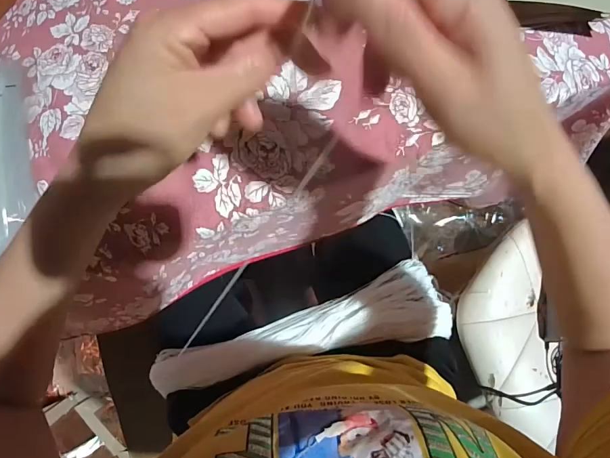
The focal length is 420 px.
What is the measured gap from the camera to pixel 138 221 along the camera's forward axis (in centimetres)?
31.6

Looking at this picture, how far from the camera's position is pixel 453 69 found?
5.00 inches

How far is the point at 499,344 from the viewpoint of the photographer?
1.982 ft

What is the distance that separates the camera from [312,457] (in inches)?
8.87

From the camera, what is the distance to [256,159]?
12.97 inches

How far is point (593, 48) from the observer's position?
0.362 m

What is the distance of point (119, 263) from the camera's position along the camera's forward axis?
0.315 metres

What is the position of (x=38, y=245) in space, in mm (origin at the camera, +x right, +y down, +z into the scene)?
(-132, 11, 176)

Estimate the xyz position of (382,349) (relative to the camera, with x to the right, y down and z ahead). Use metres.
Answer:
(0.095, 0.149, 0.493)

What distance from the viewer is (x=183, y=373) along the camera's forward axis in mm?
502

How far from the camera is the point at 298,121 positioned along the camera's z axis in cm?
33.7
